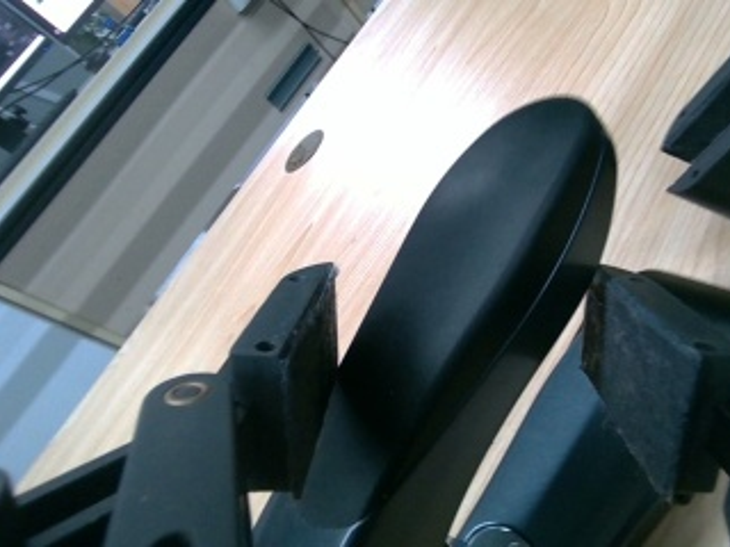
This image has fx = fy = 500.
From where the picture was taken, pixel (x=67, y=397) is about 52.8 in away.
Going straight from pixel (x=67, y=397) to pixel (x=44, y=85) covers 39.1 in.
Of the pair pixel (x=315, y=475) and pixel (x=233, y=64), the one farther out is pixel (x=233, y=64).
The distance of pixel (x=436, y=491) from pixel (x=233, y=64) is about 61.1 in.
